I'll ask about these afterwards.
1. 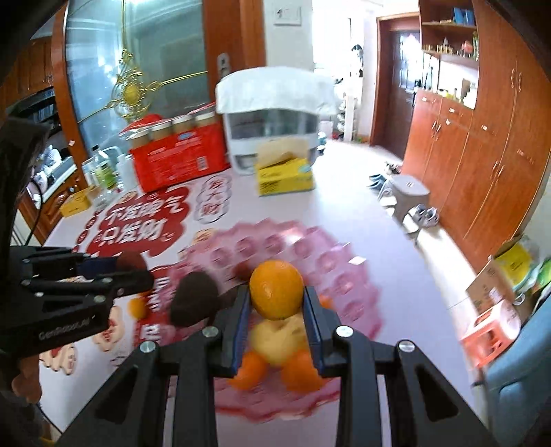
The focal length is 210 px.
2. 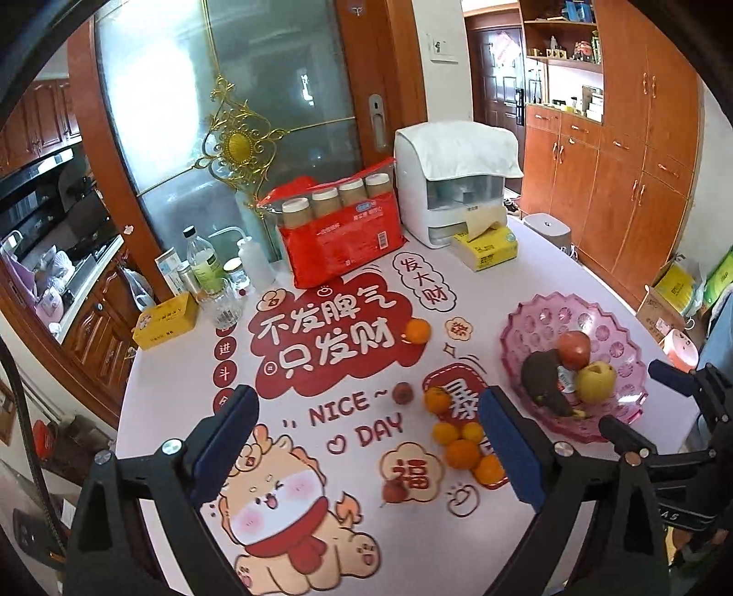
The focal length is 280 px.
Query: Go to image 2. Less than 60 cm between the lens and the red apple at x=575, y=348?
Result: yes
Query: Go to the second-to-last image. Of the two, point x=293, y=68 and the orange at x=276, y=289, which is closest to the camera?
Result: The orange at x=276, y=289, by the look of it.
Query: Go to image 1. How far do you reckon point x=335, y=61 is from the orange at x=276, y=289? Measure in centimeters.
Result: ~350.1 cm
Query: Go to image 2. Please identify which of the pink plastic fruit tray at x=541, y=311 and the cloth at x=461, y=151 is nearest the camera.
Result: It's the pink plastic fruit tray.
